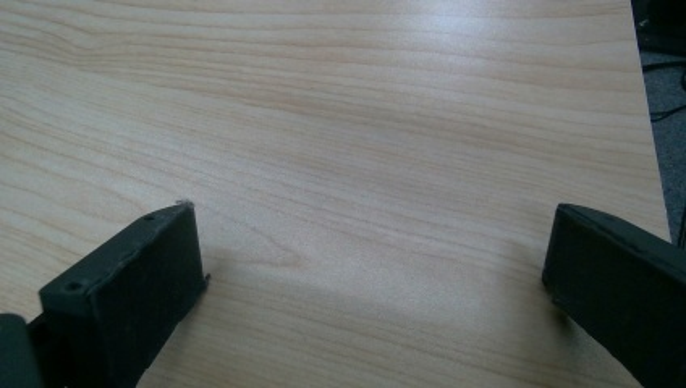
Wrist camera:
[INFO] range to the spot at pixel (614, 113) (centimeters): 12.3
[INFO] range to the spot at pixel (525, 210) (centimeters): 10.7
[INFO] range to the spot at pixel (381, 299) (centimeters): 9.5
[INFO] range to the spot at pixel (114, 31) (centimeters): 14.3
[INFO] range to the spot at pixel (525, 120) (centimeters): 12.2
